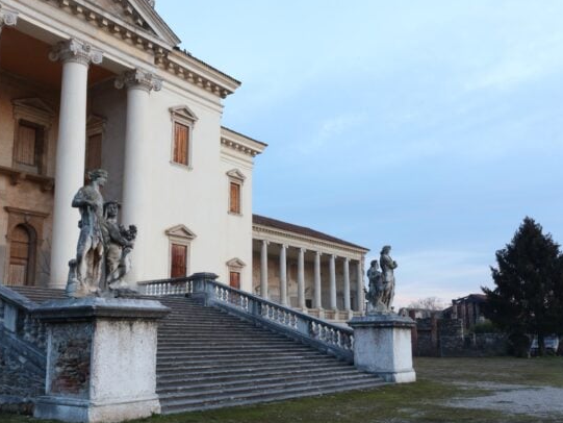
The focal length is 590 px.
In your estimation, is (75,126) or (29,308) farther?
(75,126)

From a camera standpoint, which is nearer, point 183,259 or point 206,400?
point 206,400

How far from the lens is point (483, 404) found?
12.0 metres

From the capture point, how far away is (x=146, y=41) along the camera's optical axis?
22.9 m

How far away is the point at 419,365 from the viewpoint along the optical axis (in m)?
27.5

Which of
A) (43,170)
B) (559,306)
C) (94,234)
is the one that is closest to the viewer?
(94,234)

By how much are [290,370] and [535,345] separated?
3018cm

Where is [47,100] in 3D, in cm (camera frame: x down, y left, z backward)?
(-458, 969, -2429)

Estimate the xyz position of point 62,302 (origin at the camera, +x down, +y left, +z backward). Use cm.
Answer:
(148, 354, -946)

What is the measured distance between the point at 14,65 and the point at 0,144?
3167 mm

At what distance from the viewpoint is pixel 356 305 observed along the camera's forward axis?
53.8 m

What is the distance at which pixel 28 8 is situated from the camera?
19016 mm

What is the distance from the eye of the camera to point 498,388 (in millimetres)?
15771

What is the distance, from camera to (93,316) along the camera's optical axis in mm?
8955

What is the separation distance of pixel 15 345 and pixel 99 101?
54.2 ft

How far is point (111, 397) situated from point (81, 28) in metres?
15.6

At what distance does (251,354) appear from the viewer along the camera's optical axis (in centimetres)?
1500

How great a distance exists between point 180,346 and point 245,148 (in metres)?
19.7

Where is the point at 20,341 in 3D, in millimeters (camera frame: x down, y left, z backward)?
(2263, 4562, -10163)

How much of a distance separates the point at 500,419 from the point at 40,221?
18.9 meters

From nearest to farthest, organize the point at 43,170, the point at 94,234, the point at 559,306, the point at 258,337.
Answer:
1. the point at 94,234
2. the point at 258,337
3. the point at 43,170
4. the point at 559,306

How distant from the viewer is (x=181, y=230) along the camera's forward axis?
985 inches

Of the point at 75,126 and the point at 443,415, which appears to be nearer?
the point at 443,415
